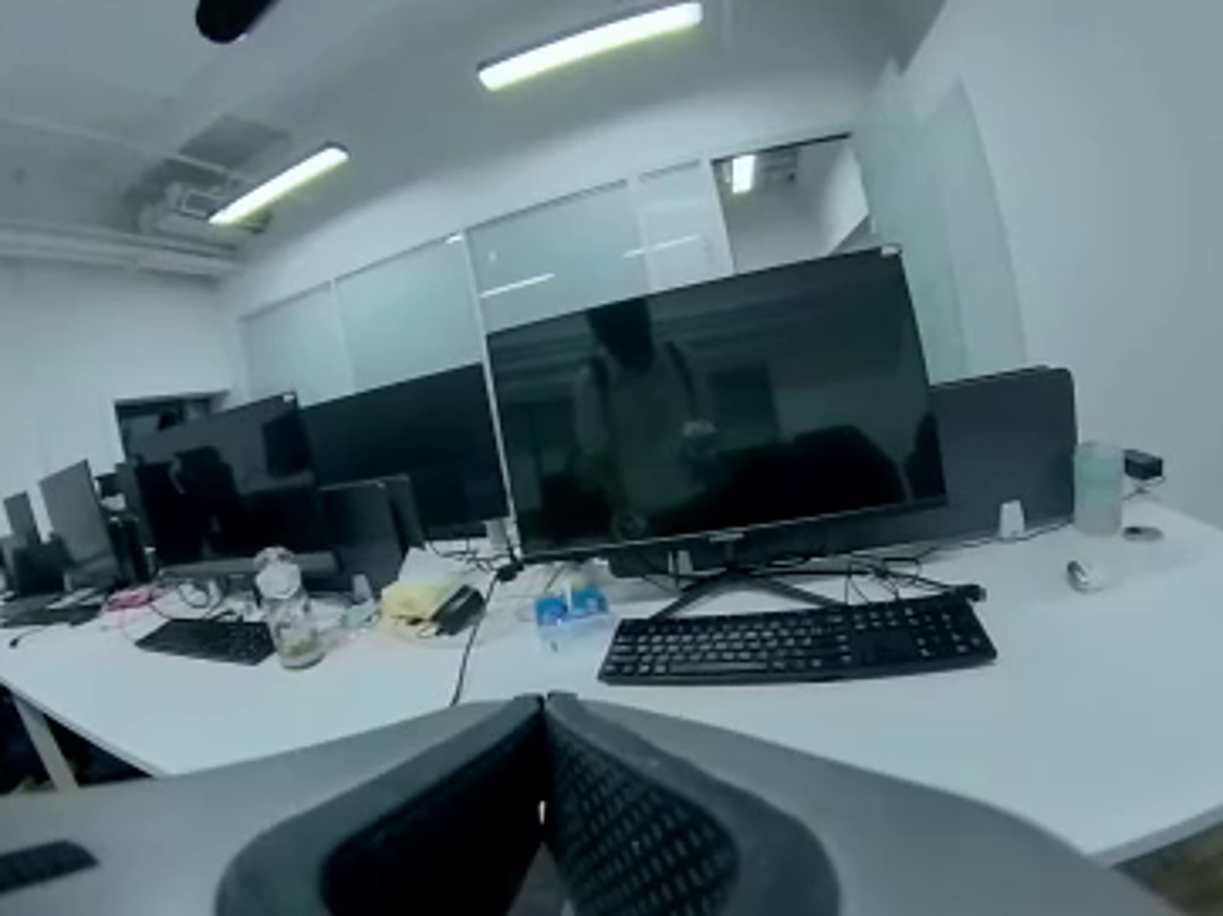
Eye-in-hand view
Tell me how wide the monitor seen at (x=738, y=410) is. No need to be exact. ~36 cm
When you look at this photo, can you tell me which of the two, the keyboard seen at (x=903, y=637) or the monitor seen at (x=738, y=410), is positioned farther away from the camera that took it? the monitor
